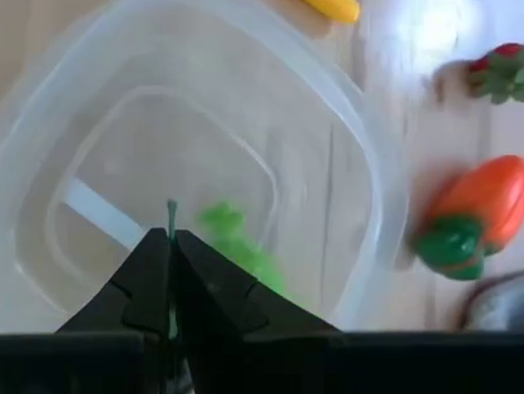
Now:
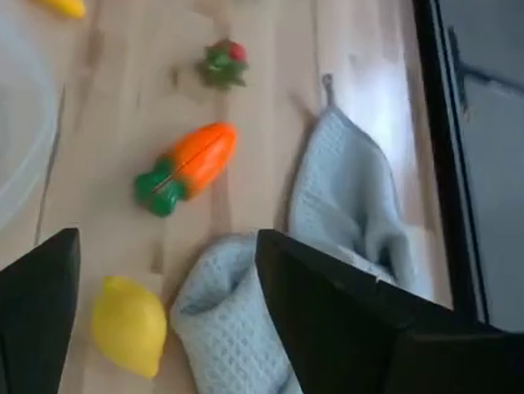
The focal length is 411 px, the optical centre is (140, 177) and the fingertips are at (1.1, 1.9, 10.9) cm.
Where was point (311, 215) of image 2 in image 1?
out of view
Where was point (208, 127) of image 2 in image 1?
[497, 161]
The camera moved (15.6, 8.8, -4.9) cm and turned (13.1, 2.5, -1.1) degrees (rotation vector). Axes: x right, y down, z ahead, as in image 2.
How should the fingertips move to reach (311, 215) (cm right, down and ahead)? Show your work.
In image 1: out of view, so can't triangulate
Depth ≈ 32.6 cm
Right of the camera = (x - centre x) × depth / focal length = (311 - 140) × 32.6 / 411 = 13.6 cm
Down from the camera = (y - centre y) × depth / focal length = (215 - 177) × 32.6 / 411 = 3.0 cm
From the fingertips = (right, down, depth) - fingertips = (13.6, 3.0, 32.6) - (1.1, 1.9, 10.9) = (12.5, 1.1, 21.7) cm
Between the fingers? no
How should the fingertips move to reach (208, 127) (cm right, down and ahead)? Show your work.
In image 1: (497, 161)
Lens distortion: small
Without the rotation = (497, 161) rotated by (-13.1, -2.5, 1.1) degrees = (472, 261)
Disparity in x = 472 - 208 = 264 px
Pixels from centre = 472 - 140 = 332 px
Depth = (focal length × move right - pixels from centre × move ahead) / disparity = (411 × 15.6 - 332 × (-4.9)) / 264 = (6411.6 - (-1626.8)) / 264 = 8038.4 / 264 = 30.4 cm
Right of the camera = (x - centre x) × depth / focal length = (208 - 140) × 30.4 / 411 = 5.0 cm
Down from the camera = (y - centre y) × depth / focal length = (127 - 177) × 30.4 / 411 = -3.7 cm
From the fingertips = (right, down, depth) - fingertips = (5.0, -3.7, 30.4) - (1.1, 1.9, 10.9) = (3.9, -5.6, 19.5) cm
Between the fingers? no
